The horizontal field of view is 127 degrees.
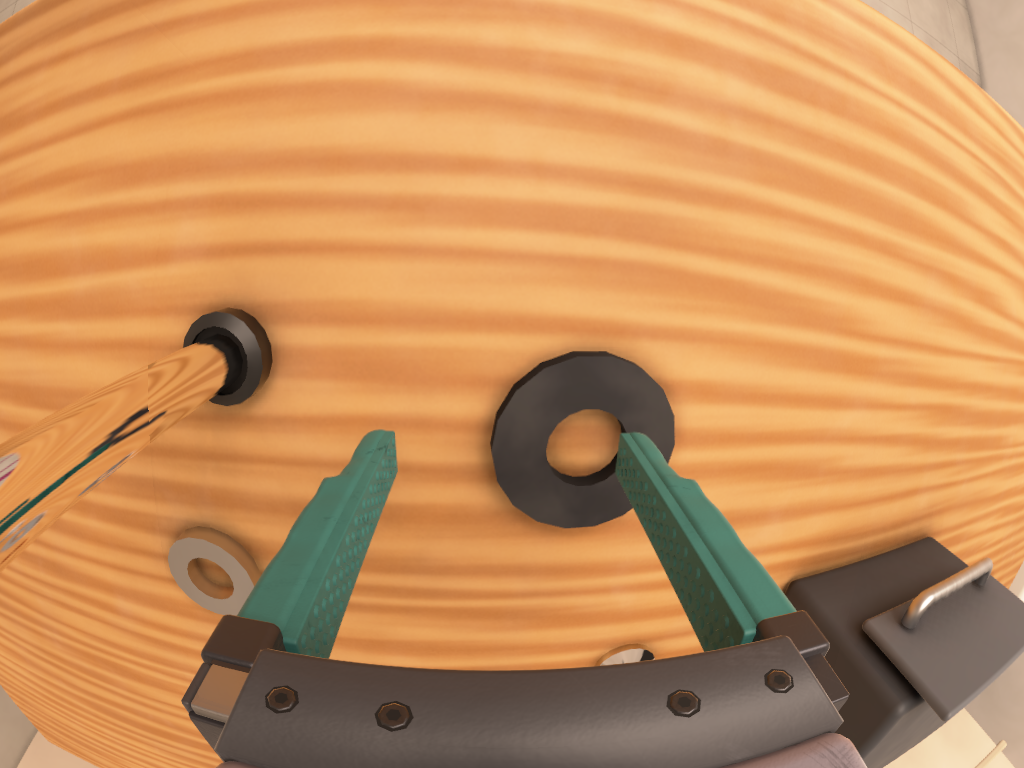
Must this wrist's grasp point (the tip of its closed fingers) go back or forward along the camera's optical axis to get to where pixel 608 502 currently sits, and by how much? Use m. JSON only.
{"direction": "forward", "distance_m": 0.057}

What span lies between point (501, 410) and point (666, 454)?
8.5 centimetres

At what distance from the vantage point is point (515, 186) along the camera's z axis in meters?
0.184

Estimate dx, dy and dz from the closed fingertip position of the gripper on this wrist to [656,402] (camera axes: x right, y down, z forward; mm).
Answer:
(69, -17, 43)

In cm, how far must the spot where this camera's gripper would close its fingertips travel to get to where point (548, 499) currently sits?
6.3

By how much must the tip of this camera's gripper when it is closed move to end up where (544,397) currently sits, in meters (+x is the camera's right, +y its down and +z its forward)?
(0.016, -0.019, 0.036)

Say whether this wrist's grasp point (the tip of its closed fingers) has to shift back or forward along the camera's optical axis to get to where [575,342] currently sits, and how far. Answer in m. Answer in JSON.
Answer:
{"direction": "forward", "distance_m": 0.041}

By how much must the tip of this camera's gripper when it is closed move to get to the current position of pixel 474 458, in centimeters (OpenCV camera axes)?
(-1.6, 1.0, 5.2)

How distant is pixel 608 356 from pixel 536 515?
85mm

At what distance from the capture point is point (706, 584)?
89 mm

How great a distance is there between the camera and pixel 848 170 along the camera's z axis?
0.194m

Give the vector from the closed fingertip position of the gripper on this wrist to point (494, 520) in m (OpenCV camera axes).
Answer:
(-0.007, 0.045, 0.064)

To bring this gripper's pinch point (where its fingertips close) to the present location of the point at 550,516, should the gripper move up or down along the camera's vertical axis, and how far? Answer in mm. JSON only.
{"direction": "down", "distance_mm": 40}

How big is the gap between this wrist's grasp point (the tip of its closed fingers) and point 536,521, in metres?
0.083

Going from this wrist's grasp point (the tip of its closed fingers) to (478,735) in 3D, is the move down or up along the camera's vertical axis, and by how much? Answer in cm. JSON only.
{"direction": "down", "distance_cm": 1.7}

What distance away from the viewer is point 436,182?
7.09 inches

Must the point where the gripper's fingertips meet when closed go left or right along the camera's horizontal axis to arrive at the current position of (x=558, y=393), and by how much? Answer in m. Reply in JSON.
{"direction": "right", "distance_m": 0.022}

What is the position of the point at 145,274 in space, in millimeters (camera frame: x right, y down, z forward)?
(-180, -54, 173)

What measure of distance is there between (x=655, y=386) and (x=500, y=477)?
0.273 feet

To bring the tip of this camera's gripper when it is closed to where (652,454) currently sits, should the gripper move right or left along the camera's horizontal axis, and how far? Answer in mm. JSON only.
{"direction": "right", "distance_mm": 48}
